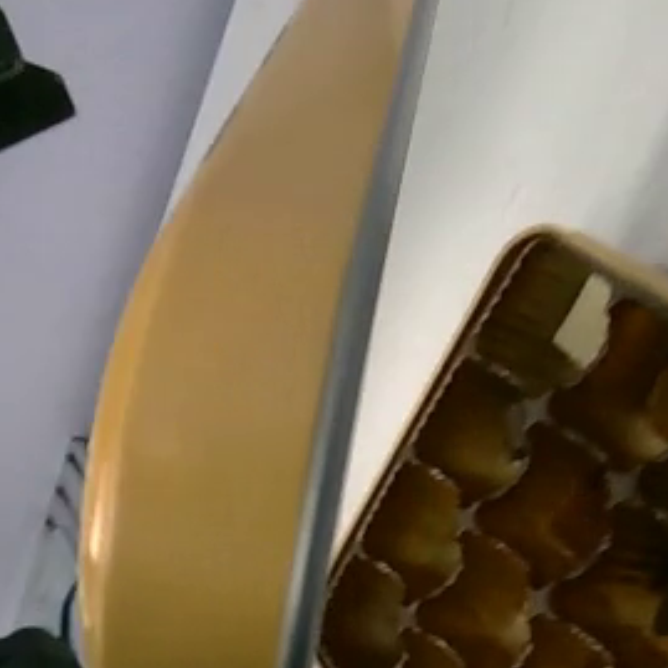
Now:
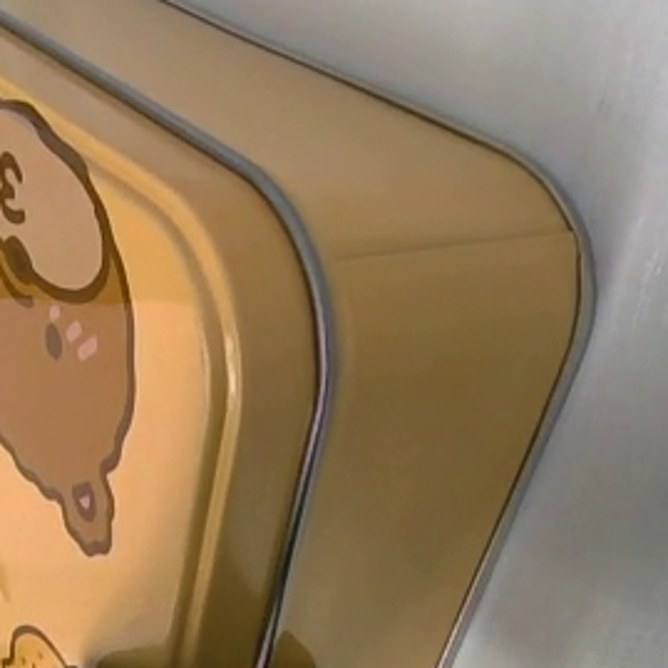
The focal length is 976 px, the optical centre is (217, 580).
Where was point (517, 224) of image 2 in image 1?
out of view
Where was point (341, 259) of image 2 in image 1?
out of view
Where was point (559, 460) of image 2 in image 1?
out of view
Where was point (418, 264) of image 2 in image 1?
out of view
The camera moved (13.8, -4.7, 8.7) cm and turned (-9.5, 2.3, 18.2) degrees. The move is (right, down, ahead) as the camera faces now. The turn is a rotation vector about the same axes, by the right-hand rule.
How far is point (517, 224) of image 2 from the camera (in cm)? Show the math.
In image 1: out of view, so can't triangulate
Depth ~ 12.0 cm
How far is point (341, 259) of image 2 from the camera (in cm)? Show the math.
In image 1: out of view, so can't triangulate
Depth ~ 10.5 cm
